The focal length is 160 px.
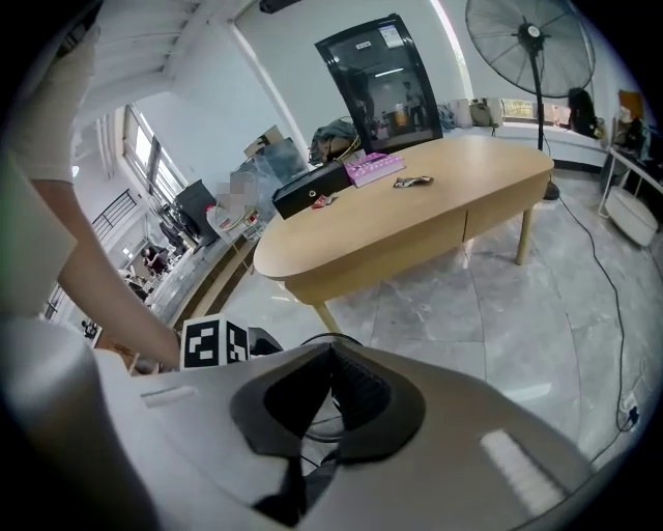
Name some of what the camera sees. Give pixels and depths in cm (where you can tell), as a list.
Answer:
- standing fan [531,42]
- wooden oval table [414,206]: 24.9 cm

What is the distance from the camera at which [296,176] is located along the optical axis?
138.4cm

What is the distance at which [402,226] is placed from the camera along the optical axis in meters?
0.228

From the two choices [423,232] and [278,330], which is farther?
[278,330]

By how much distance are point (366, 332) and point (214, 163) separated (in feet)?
8.981

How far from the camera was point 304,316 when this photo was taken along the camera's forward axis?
800 millimetres

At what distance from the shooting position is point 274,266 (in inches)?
12.51

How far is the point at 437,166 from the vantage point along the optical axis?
32.2 centimetres

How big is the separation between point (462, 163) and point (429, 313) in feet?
1.643

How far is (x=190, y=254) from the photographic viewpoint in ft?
9.227

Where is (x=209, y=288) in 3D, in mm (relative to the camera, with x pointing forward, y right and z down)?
(1362, -1242, 228)

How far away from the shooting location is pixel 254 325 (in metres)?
0.915

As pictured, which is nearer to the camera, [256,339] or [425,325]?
[256,339]

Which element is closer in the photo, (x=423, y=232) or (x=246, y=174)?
(x=423, y=232)

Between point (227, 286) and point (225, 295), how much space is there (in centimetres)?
7.8

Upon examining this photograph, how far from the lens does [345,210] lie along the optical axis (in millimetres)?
350

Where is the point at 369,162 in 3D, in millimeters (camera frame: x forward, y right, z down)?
(460, 125, -347)

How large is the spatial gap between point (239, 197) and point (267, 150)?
0.610 m
